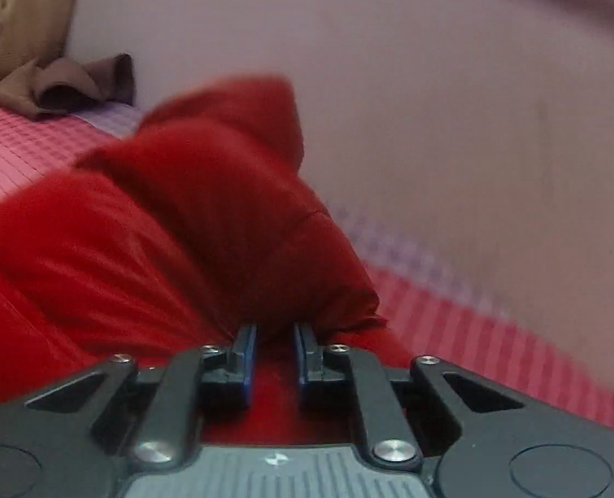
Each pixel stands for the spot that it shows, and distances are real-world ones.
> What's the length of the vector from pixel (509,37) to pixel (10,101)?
The distance is about 0.888m.
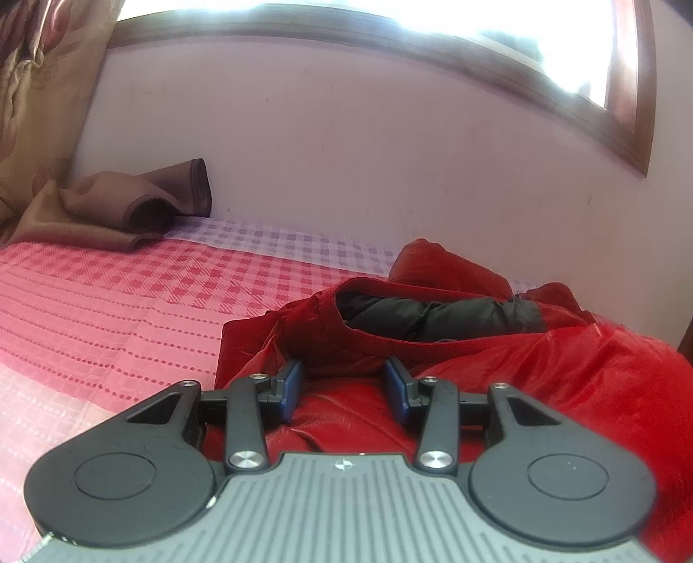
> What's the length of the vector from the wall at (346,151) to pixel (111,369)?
The distance is about 0.404m.
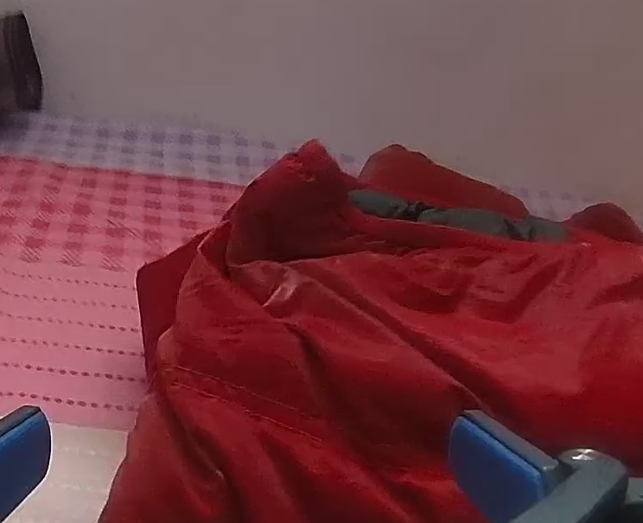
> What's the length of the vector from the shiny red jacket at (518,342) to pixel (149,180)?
The distance is about 0.377m.
